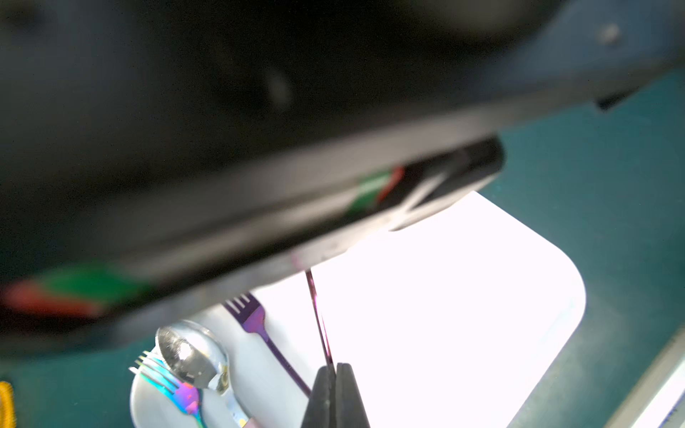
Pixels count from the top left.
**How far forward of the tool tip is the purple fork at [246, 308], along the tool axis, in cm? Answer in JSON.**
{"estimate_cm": 8.8}

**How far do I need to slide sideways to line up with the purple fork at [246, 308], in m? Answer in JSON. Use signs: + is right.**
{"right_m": -0.079}

